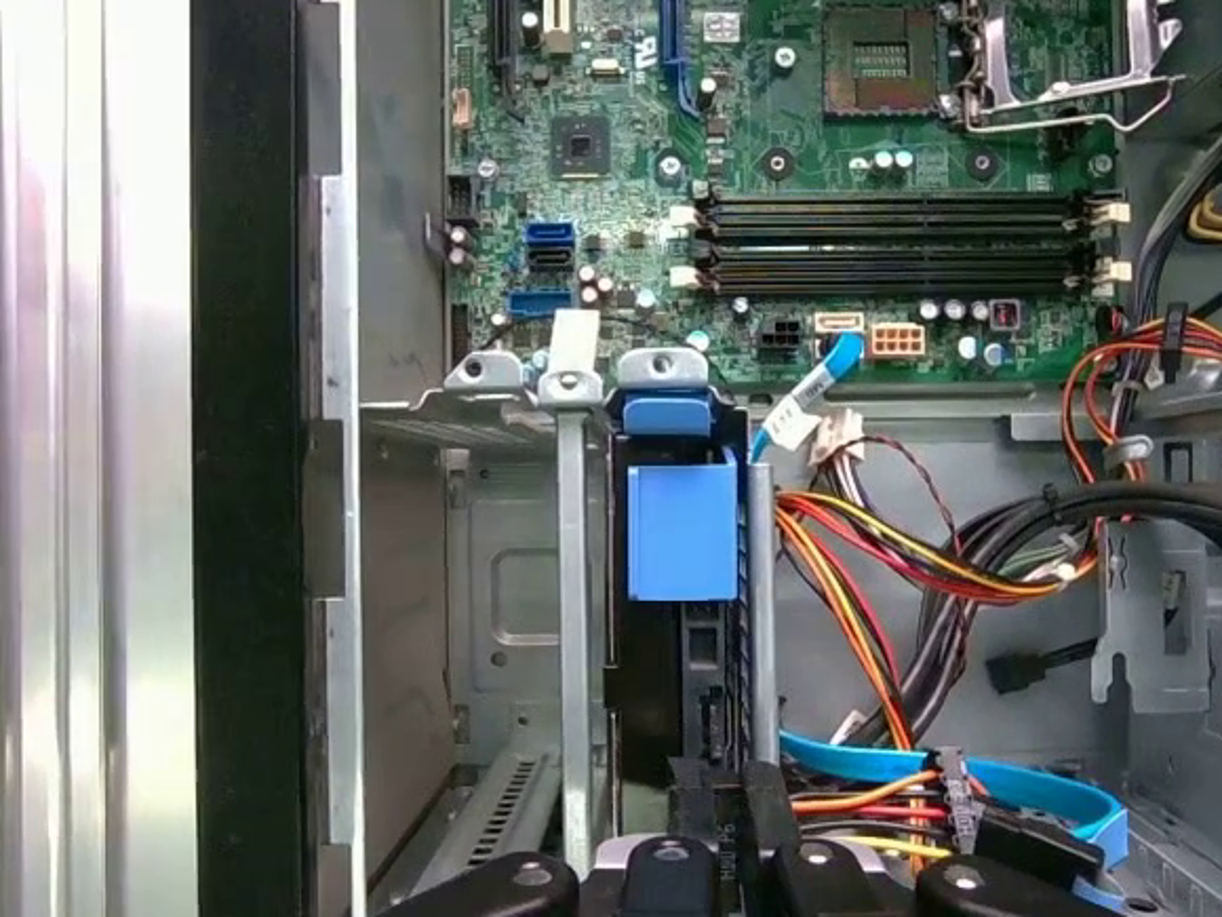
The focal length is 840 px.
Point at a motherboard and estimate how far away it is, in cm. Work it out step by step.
Position in the image: (719, 154)
Edges: (447, 176), (1113, 176)
Size in pixels = 1113 - 447 = 666 px
Real size ≈ 24.2 cm
Depth = focal length × real size / size in pixels = 840 × 24.2 / 666 = 30.5 cm
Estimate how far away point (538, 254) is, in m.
0.297
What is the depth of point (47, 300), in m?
0.318
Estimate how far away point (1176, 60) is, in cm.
27.9
